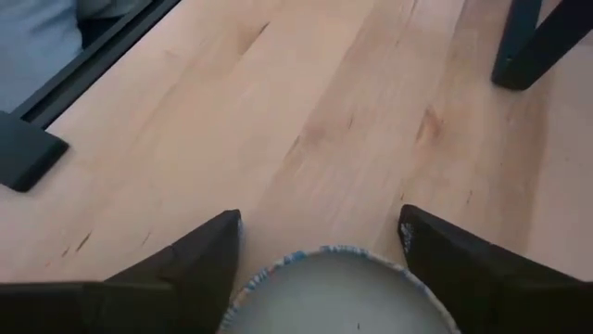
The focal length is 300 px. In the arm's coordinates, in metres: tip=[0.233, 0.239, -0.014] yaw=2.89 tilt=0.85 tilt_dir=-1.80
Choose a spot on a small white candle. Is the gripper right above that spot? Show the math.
Small white candle: at (338, 292)
Spot straight below the gripper: (322, 220)
Gap right in the image ~ 0.001 m
Gap up in the image ~ -0.028 m
Image right, in the arm's axes = (cos(yaw), sin(yaw)) = (cos(2.89), sin(2.89)) = (-0.969, 0.249)
Image up, in the arm's axes = (-sin(yaw), cos(yaw)) = (-0.249, -0.969)
Move = gap right * image right + gap up * image up = 0.001 * (-0.969, 0.249) + (-0.028) * (-0.249, -0.969) = (0.006, 0.027) m
Target = tip + move = (0.233, 0.239) + (0.006, 0.027) = (0.239, 0.266) m
Distance to move = sqrt(0.006**2 + 0.027**2) = 0.028 m
Lined up (within 0.02 m)? 0.028 >= 0.02, so no
